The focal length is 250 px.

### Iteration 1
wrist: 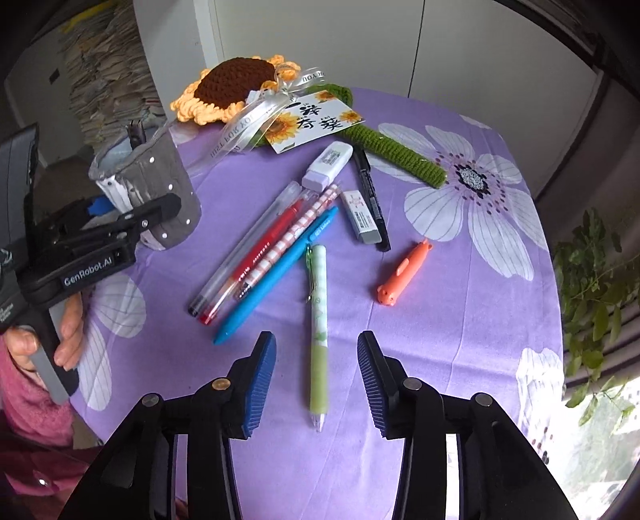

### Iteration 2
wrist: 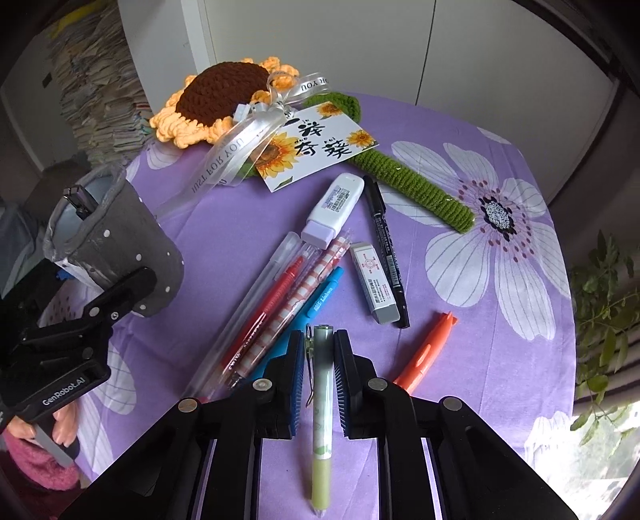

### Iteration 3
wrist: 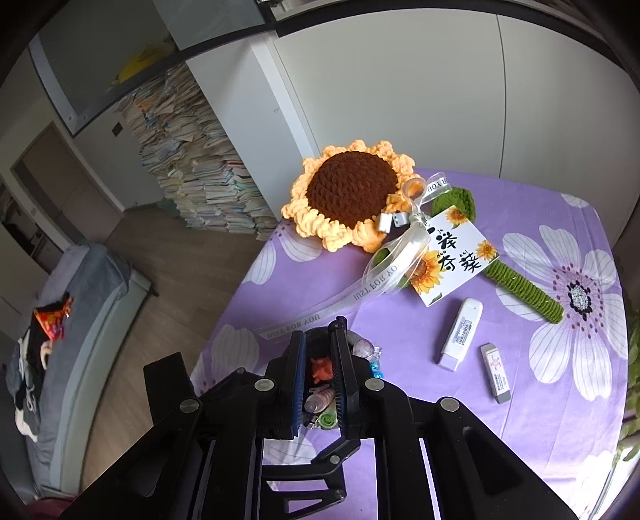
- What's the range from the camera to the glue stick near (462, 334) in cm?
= 20.7
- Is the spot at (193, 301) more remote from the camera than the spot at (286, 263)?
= yep
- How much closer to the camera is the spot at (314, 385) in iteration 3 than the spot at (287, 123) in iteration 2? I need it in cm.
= 9.0
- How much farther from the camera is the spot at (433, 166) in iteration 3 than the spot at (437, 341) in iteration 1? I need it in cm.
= 40.7
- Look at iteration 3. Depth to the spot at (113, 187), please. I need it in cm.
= 235.4
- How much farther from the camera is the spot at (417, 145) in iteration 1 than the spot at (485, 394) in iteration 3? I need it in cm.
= 8.3
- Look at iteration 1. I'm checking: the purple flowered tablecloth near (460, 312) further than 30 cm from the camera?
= nope
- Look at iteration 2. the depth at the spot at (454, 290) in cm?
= 16.8
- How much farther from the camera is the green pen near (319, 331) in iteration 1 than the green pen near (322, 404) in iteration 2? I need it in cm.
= 4.1
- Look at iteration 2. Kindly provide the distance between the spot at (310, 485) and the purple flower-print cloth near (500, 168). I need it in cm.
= 39.3
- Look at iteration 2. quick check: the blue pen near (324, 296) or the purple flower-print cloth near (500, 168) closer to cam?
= blue pen
